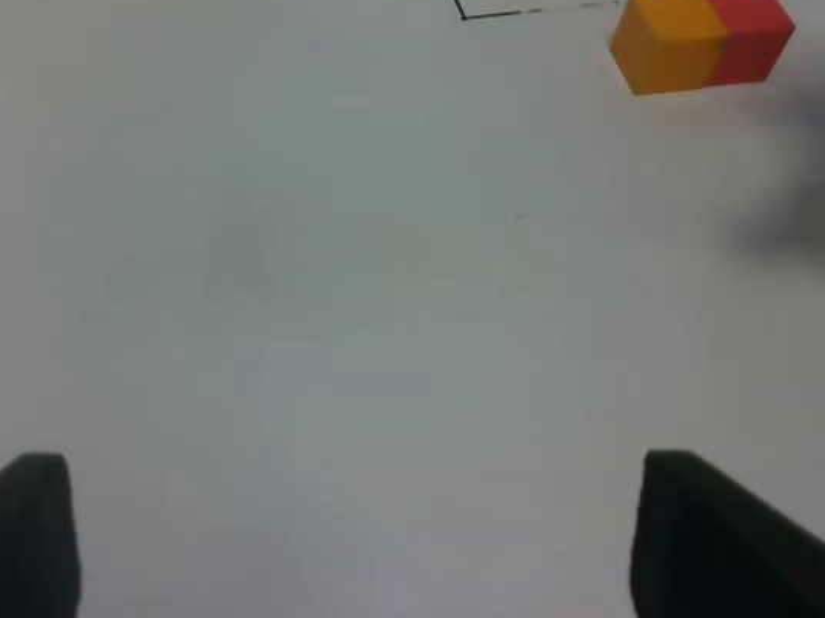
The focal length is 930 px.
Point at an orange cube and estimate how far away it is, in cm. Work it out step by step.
Position in the image: (671, 39)
Opposite edges: (611, 44), (727, 35)
Size in pixels = sqrt((727 - 611)**2 + (44 - 35)**2) = 116 px
Physical size ~ 6.1 cm
Depth = focal length * physical size / size in pixels = 930 * 6.1 / 116 = 48.9 cm
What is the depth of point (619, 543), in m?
0.360
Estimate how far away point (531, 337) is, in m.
0.414
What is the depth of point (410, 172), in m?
0.467
